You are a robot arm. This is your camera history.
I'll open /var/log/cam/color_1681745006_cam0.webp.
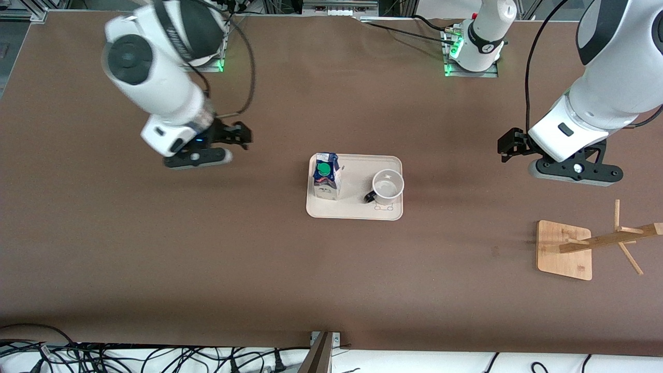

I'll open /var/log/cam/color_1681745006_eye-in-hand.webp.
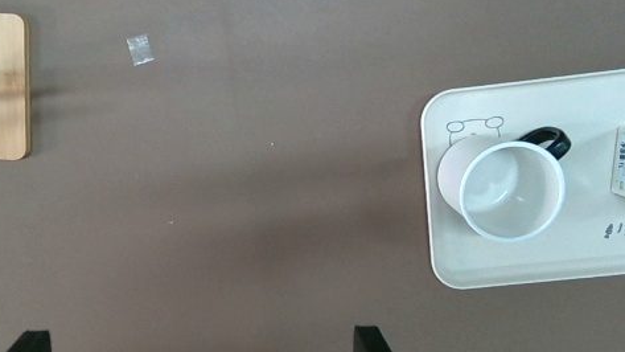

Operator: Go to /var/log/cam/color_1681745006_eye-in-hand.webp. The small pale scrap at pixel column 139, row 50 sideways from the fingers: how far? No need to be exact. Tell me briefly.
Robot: Should be 10 cm to the left.
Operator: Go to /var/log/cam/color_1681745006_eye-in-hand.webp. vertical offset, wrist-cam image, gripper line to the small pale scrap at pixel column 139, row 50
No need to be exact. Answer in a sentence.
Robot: Move 13 cm up.
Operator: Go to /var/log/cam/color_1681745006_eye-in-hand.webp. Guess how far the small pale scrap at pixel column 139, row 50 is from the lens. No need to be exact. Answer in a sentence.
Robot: The camera is 55 cm from the small pale scrap at pixel column 139, row 50.
